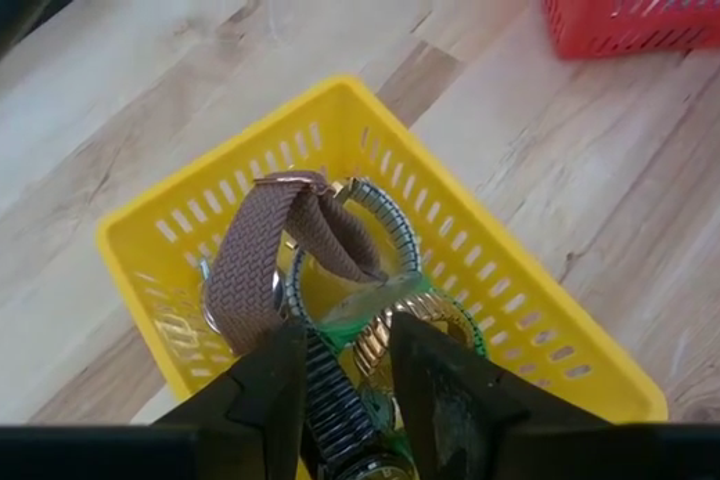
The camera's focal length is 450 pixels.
the yellow basket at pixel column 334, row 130 alignment move from the gripper's centerline - Left: 0.1 centimeters, up: 4.0 centimeters
forward distance from the fingertips along the gripper's axis to the yellow basket - 9.3 centimeters
